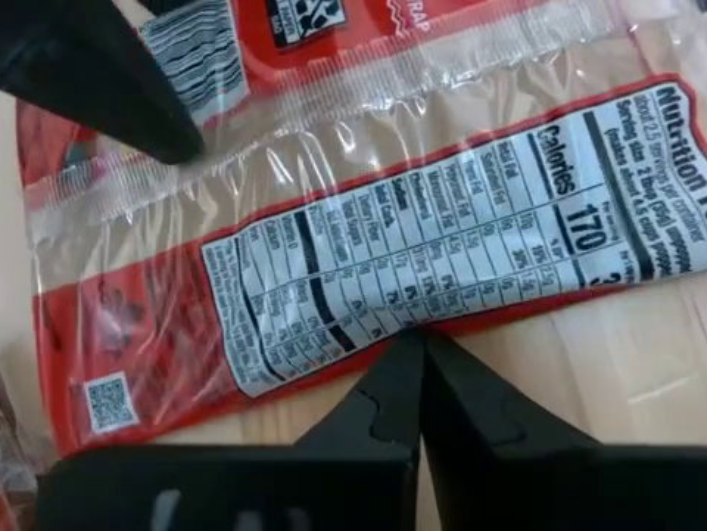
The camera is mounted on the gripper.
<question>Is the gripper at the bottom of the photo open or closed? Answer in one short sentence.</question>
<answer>The gripper looks closed, with its finger tips together.</answer>
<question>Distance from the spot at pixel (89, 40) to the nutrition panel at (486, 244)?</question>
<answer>0.077 m</answer>
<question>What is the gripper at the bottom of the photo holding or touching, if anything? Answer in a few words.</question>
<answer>Holding nothing visible; tips at the package's edge</answer>
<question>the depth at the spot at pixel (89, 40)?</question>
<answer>0.072 m</answer>
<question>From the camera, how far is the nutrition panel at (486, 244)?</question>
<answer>0.097 m</answer>
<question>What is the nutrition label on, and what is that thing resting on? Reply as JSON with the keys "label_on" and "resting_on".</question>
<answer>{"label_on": "red and clear plastic bag", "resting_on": "light wooden surface"}</answer>
